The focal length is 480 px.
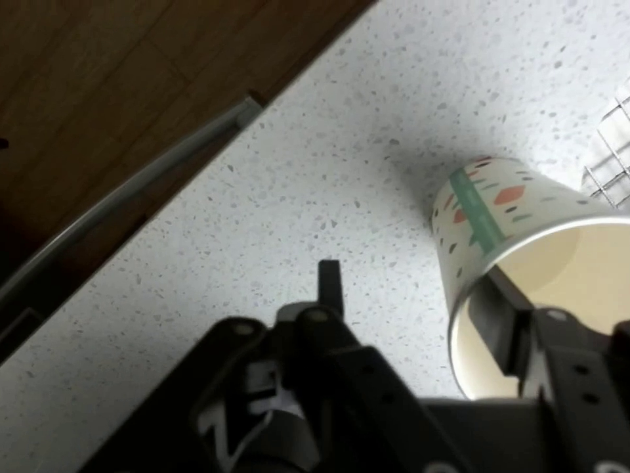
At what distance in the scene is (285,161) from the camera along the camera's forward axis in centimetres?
25.3

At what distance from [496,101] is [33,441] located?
0.38 metres

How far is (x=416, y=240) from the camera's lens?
269 mm

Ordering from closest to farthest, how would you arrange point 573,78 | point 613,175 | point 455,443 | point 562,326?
point 455,443
point 562,326
point 573,78
point 613,175

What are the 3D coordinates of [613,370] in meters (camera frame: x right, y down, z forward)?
(0.071, 0.032, 0.113)

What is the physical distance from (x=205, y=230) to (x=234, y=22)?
3.156 feet

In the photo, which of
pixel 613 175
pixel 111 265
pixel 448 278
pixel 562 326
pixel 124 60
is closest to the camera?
pixel 562 326

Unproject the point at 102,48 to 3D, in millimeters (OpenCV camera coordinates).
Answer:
(-494, -436, 1124)

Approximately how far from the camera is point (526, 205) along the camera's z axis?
17.6cm

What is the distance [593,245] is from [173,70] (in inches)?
43.47

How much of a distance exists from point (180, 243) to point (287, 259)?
62 millimetres

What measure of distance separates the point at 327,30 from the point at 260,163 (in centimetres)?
95.5

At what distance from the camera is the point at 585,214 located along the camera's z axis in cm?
15.3

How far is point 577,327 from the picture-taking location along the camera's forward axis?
0.12 metres

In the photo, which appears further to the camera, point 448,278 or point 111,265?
point 111,265

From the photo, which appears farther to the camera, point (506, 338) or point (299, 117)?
point (299, 117)

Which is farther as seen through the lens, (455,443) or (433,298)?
(433,298)

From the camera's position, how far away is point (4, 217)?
1294mm

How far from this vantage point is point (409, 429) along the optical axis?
0.08 metres

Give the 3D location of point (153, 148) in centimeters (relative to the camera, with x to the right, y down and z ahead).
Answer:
(-41.0, -22.4, 122.2)

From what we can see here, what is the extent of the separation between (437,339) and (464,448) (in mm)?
222

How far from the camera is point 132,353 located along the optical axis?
31.1 centimetres

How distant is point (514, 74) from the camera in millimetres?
231
